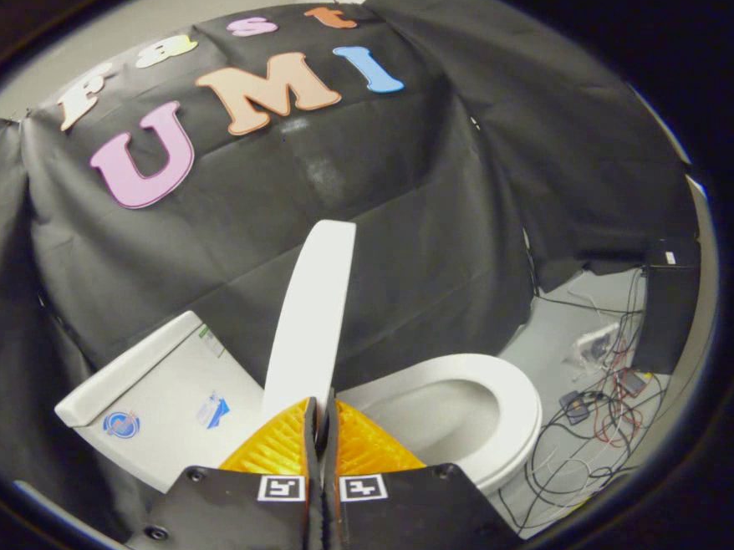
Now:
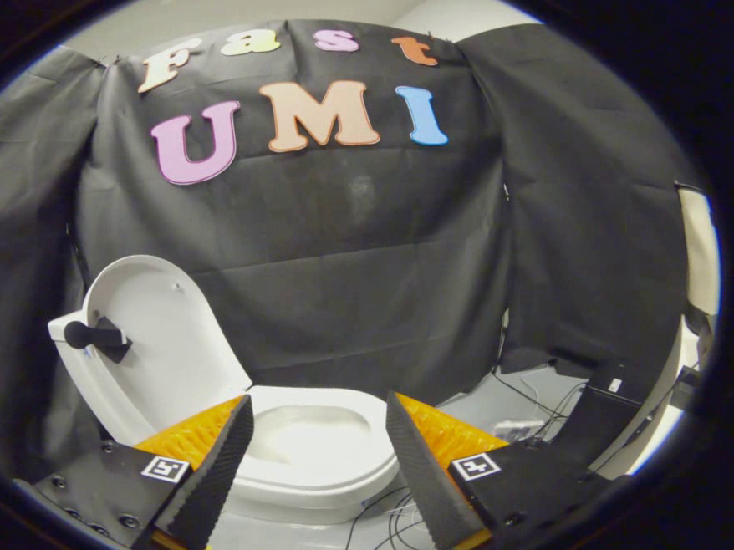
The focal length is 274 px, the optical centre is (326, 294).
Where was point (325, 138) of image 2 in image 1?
[286, 108]
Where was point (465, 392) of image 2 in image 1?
[523, 323]
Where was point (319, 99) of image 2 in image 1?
[263, 75]
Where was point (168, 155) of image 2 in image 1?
[118, 180]
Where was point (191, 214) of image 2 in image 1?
[167, 234]
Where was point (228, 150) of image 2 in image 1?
[184, 151]
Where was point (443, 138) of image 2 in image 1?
[398, 83]
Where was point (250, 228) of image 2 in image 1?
[242, 224]
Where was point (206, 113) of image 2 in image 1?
[144, 123]
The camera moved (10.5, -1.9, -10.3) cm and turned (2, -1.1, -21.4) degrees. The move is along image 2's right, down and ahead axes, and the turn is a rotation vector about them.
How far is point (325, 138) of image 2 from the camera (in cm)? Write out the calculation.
Match in image 1: (286, 108)
Lens distortion: too large to triangulate
Estimated depth ≈ 67.9 cm
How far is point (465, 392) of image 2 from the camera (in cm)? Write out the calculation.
Match in image 1: (523, 323)
Lens distortion: too large to triangulate
Estimated depth ≈ 94.7 cm
